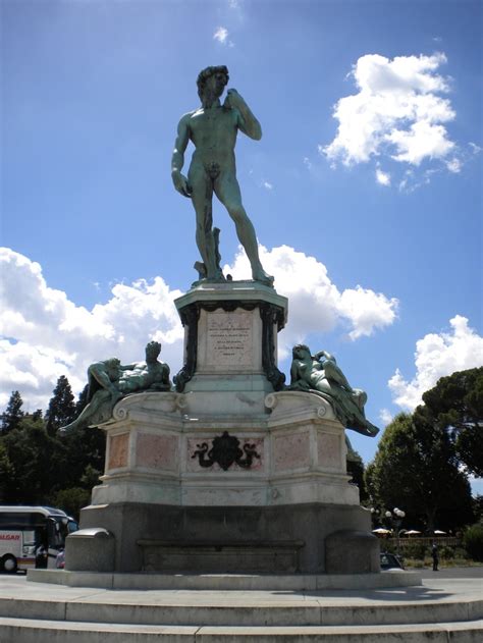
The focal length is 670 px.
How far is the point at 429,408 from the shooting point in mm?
59969

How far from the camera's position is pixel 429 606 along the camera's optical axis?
6.68 metres

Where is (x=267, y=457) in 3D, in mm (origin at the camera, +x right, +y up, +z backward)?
(441, -2302, -11406)

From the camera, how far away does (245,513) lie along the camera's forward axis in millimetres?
10938

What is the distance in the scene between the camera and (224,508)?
1103cm

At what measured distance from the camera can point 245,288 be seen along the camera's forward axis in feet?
42.3

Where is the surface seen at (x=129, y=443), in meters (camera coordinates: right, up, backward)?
(-1.84, -2.01, -11.05)

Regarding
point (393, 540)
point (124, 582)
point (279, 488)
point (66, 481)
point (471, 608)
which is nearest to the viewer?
point (471, 608)

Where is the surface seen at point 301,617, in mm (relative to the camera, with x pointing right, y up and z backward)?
(565, -2802, -6367)

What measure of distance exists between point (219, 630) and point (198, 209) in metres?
9.72

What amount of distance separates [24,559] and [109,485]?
24.6m

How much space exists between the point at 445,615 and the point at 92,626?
348 cm

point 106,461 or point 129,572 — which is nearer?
point 129,572

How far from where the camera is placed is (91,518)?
10.8 meters

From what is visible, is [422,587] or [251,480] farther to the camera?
[251,480]

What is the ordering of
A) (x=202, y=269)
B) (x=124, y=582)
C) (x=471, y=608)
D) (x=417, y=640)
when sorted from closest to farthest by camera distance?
(x=417, y=640), (x=471, y=608), (x=124, y=582), (x=202, y=269)

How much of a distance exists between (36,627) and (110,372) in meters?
6.31

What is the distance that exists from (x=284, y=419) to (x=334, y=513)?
1745mm

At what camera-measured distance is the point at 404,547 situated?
4809 cm

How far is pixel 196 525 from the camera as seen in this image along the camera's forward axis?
1095cm

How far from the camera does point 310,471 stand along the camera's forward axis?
10.6m

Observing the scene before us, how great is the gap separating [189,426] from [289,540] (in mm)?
2709

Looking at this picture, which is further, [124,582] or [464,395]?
[464,395]
